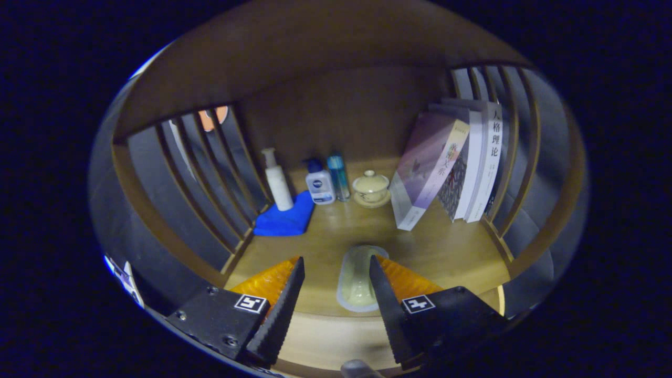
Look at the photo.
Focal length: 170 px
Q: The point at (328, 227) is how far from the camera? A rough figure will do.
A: 36 cm
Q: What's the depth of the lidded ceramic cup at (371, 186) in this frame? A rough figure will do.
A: 37 cm
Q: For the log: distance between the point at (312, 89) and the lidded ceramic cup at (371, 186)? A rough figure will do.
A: 29 cm
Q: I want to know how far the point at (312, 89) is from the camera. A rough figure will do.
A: 31 cm
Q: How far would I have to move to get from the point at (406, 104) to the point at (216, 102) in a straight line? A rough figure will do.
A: 44 cm
